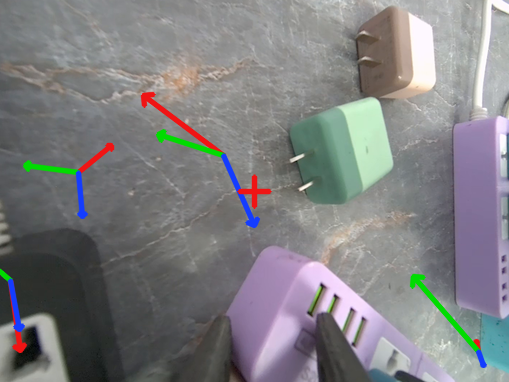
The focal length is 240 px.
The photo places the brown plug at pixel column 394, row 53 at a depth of 13.8 cm.
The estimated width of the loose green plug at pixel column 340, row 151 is 4.9 cm.
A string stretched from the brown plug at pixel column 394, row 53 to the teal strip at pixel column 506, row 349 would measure 28.7 cm.
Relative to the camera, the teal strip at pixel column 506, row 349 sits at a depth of 23.7 cm.
